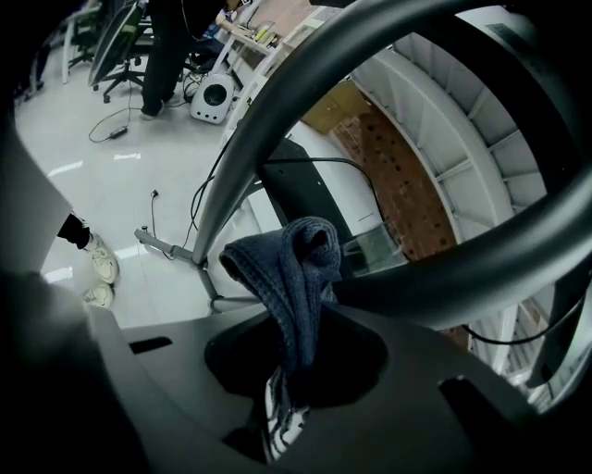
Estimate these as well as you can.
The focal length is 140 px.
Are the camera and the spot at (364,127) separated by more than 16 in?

yes

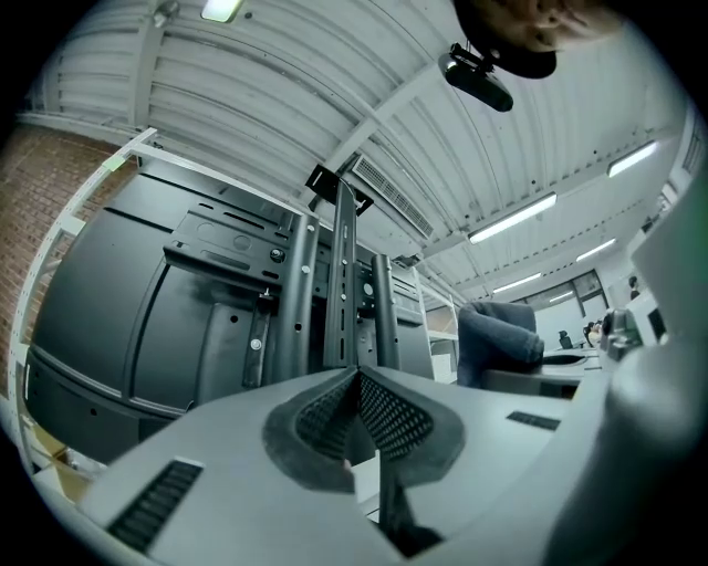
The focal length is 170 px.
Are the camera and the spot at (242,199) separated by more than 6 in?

yes

